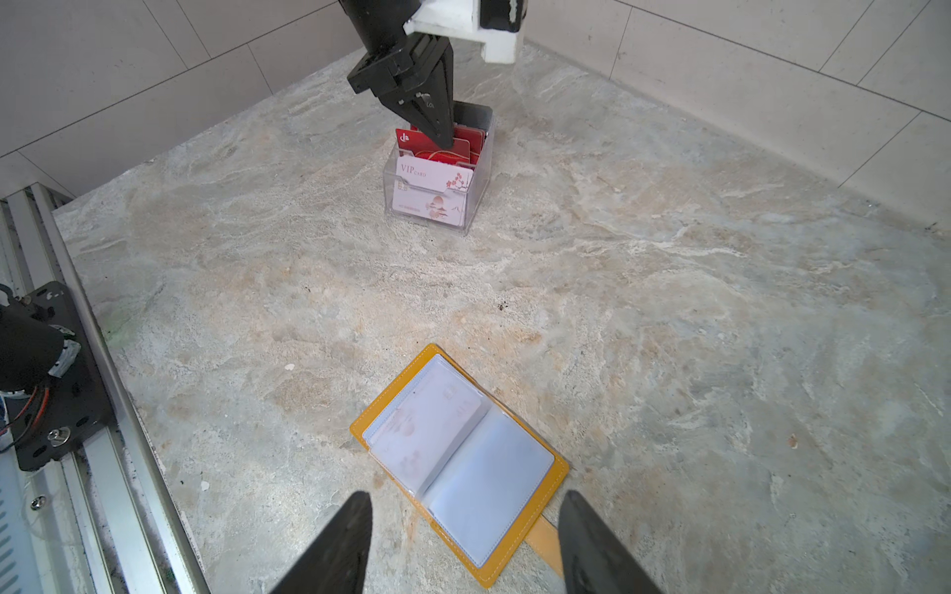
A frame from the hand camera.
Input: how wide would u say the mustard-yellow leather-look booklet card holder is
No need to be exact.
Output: Edge to edge, the mustard-yellow leather-look booklet card holder spans 11cm.
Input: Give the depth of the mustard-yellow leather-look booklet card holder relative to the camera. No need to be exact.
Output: In camera coordinates, the mustard-yellow leather-look booklet card holder has a depth of 27cm.
